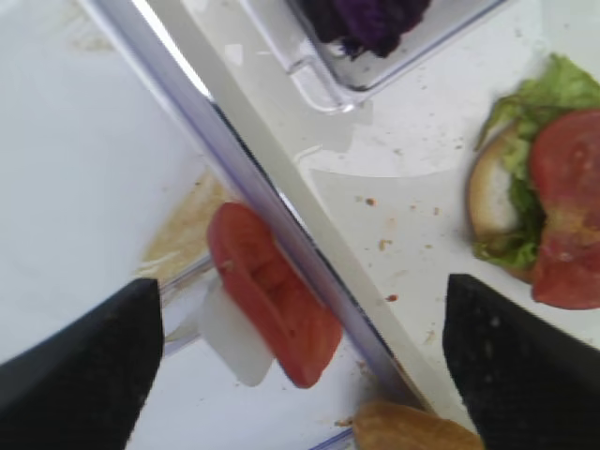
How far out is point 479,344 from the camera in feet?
0.33

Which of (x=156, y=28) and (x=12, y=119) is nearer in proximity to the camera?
(x=156, y=28)

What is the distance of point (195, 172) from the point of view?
0.21 meters

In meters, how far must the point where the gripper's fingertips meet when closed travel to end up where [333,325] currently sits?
0.09

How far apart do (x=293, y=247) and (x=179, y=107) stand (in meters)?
0.08

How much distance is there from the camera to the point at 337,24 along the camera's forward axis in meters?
0.16

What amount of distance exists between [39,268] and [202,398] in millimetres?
108

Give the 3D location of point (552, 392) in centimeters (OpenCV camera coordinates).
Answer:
(4.0, 3.0, 7.4)

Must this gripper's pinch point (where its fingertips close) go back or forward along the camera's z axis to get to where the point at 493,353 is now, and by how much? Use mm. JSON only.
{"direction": "back", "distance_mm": 26}

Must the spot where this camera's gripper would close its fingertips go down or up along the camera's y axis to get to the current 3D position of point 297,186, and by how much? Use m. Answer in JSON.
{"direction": "up", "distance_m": 0.036}

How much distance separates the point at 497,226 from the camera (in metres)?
0.20

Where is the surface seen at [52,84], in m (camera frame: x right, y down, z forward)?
(-0.101, -0.048, 0.188)

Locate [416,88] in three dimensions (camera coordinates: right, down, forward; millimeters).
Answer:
(50, -49, 198)

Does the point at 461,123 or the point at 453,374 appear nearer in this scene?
the point at 453,374

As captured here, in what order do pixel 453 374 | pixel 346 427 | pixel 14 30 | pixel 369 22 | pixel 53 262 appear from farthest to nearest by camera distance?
1. pixel 346 427
2. pixel 53 262
3. pixel 14 30
4. pixel 369 22
5. pixel 453 374

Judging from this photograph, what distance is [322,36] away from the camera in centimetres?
15.7

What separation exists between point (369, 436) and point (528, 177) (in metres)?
0.15

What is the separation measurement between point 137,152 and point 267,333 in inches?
3.76

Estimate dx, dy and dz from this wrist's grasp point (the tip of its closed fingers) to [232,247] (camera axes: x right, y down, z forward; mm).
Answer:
(-26, -11, 48)

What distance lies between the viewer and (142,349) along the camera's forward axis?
0.11 metres

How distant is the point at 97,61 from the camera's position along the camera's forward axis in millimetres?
186

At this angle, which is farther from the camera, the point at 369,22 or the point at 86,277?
the point at 86,277

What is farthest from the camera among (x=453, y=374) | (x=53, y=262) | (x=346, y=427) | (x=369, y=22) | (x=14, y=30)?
(x=346, y=427)

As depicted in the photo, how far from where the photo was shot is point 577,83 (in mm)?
184

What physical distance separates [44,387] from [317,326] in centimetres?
13.5

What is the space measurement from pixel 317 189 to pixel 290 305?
56 mm

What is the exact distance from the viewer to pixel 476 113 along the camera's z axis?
0.20m
